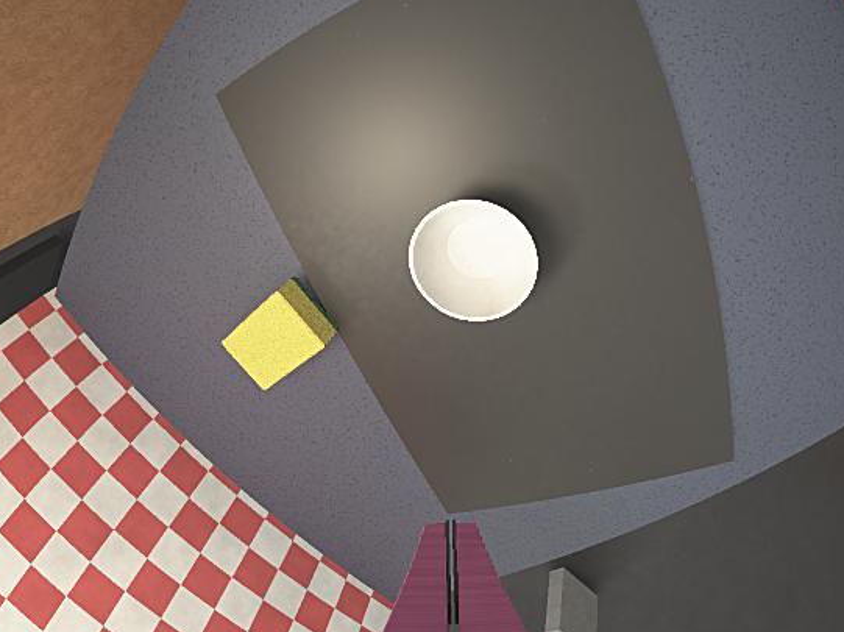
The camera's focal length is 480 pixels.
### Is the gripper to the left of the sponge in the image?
no

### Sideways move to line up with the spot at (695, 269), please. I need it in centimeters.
Just about 21 cm to the right.

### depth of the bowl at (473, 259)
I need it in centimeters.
Its depth is about 40 cm.

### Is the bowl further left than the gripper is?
no

